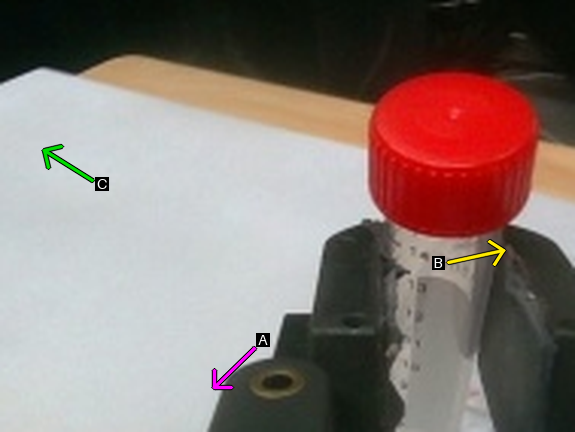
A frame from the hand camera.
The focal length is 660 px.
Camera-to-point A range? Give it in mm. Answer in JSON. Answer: {"estimate_mm": 300}
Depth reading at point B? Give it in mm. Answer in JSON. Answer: {"estimate_mm": 82}
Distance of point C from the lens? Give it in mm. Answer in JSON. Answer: {"estimate_mm": 527}
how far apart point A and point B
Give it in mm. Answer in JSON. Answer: {"estimate_mm": 237}
